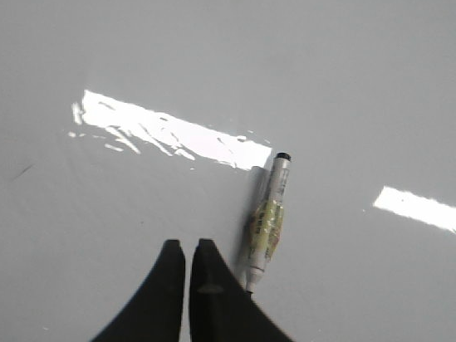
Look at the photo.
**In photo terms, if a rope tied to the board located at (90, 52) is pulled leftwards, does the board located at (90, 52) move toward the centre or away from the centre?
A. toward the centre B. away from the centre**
B. away from the centre

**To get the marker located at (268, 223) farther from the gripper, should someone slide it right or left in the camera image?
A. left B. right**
B. right

